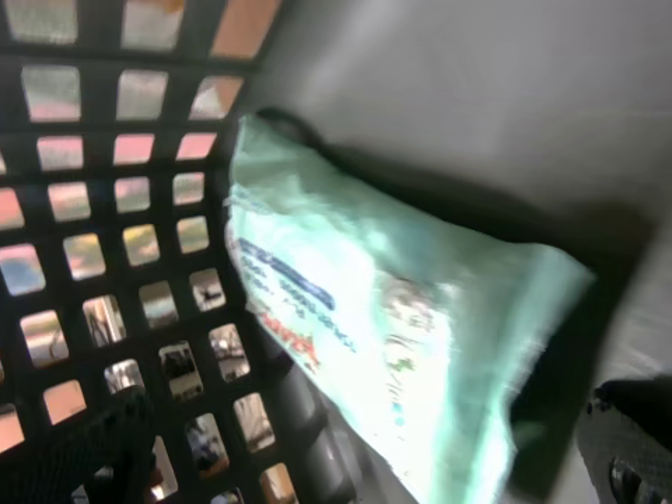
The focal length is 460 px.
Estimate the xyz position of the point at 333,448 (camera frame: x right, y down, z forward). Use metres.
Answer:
(-0.001, 0.083, 0.191)

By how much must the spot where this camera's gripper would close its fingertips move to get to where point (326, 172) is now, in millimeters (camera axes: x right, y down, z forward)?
(-8, -56, 31)

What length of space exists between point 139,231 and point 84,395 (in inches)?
2.35

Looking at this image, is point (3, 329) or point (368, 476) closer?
point (3, 329)

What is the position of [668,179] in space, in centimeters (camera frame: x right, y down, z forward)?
(5.4, -1.2, 6.9)

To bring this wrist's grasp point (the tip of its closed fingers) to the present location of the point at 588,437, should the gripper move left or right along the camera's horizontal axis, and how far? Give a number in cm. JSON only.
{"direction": "right", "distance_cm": 4.7}

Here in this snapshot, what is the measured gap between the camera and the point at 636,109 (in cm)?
7.0

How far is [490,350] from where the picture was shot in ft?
0.279

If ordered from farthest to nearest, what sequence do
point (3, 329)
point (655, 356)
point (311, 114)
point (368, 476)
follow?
1. point (368, 476)
2. point (3, 329)
3. point (311, 114)
4. point (655, 356)

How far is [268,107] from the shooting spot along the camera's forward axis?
0.140 m

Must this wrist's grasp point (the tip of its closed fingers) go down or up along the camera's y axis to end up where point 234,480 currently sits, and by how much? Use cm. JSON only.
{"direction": "down", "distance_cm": 5.3}

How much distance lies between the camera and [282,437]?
0.185 meters

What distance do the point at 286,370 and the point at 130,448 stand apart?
102mm

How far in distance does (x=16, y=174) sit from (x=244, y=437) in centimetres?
11.9

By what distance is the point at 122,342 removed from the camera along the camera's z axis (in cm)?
16.8

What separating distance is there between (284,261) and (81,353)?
92 millimetres

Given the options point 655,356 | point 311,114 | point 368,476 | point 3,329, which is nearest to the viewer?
point 655,356

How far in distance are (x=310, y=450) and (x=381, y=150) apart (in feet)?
0.431

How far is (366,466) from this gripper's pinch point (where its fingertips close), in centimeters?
9.7

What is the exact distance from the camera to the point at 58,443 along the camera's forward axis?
0.072 meters

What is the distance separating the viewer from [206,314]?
182 mm

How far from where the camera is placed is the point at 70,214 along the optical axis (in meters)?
0.157

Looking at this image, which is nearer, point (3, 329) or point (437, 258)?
point (437, 258)

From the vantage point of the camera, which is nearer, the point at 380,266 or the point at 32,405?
the point at 380,266

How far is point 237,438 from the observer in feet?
0.585

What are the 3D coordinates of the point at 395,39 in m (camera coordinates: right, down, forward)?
(0.014, -0.049, 0.103)

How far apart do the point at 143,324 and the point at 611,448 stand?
6.00 inches
